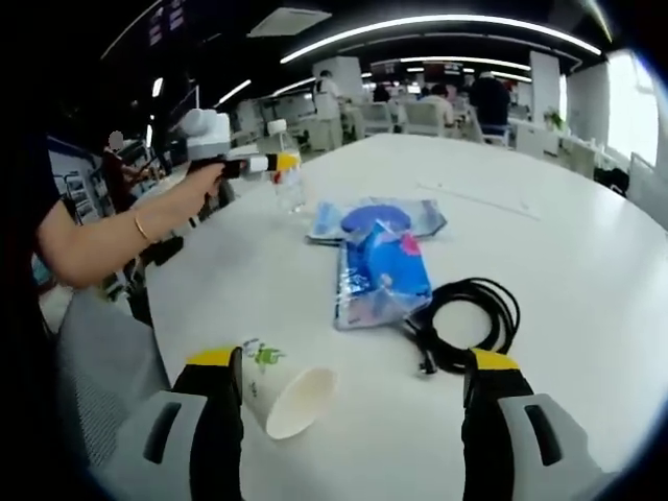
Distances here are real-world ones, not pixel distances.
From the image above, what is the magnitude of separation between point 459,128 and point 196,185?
9.308 feet

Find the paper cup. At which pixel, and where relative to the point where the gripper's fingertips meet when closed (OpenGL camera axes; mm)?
(282, 388), offset (-54, -33, 8)

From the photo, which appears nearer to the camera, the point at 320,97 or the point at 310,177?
the point at 310,177

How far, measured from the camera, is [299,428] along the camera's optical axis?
0.136 metres

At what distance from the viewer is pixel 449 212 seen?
0.361m

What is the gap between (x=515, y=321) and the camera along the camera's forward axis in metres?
0.181

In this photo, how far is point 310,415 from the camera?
15.0cm

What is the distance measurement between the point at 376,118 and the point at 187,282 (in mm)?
3089

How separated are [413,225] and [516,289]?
0.178 metres

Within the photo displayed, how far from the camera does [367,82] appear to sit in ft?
13.534

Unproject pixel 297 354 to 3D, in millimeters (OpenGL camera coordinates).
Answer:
(-51, -103, -206)

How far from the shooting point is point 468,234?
307mm

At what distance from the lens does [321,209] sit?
0.384 m

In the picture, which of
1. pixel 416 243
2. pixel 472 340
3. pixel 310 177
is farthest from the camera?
pixel 310 177

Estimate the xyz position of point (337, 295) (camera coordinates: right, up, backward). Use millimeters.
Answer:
(-12, -50, -259)

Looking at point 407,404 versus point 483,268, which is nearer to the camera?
point 407,404

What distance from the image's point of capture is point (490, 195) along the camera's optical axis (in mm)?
391

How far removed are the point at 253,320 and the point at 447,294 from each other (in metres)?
0.231
